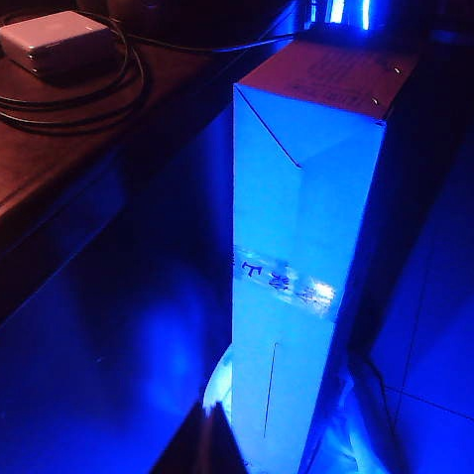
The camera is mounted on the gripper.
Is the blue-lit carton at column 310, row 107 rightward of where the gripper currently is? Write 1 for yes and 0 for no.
1
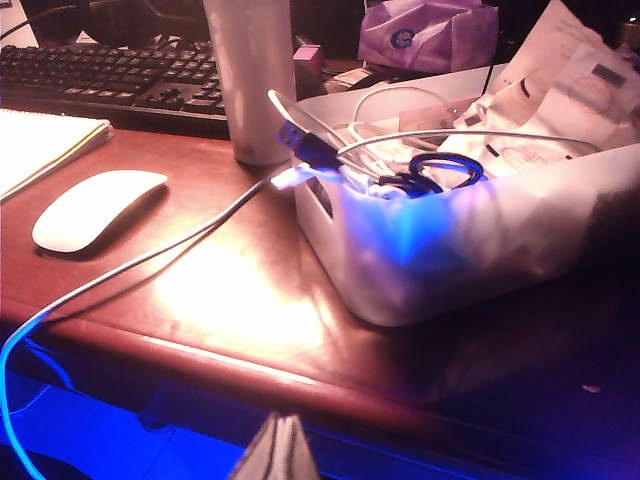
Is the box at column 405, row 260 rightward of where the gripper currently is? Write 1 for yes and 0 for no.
1
